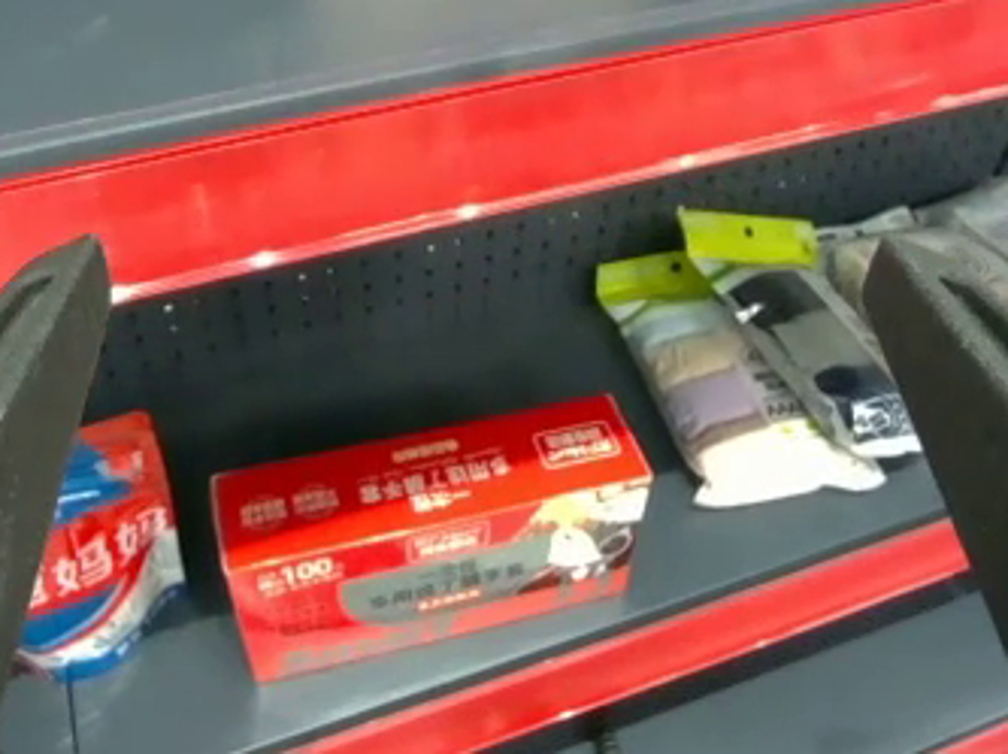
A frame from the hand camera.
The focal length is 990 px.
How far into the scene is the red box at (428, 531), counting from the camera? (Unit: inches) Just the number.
20.4
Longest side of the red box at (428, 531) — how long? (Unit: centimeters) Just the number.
23.1
